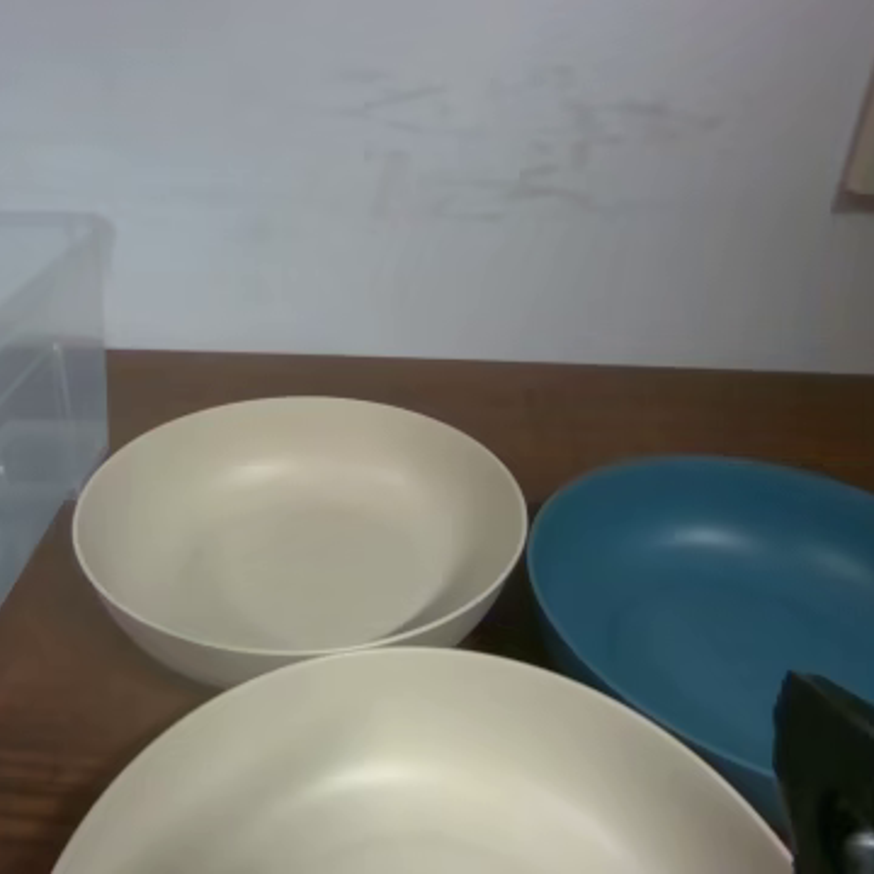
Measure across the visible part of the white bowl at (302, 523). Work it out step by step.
Physical size ≈ 19.9 cm
Opposite edges: (86, 570), (521, 492)
Size in pixels = √((521 − 86)² + (570 − 492)²) = 442 px
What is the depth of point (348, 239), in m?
0.589
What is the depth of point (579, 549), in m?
0.376
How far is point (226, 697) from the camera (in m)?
0.256
